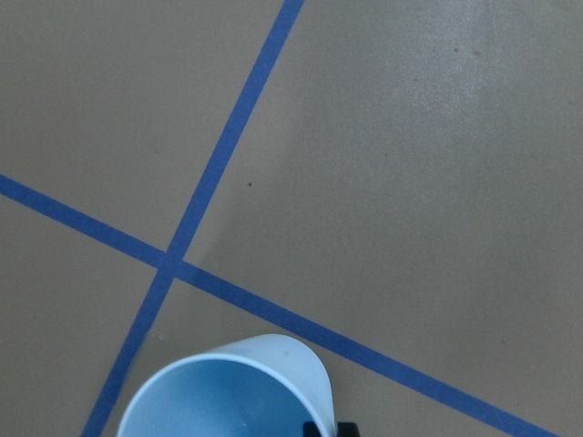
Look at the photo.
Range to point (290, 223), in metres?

0.221 metres

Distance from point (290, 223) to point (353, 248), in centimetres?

3.6 centimetres

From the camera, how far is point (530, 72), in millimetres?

216 millimetres

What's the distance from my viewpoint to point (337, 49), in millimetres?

222 millimetres

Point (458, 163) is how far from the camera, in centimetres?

21.7 centimetres

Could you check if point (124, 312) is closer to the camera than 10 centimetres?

no

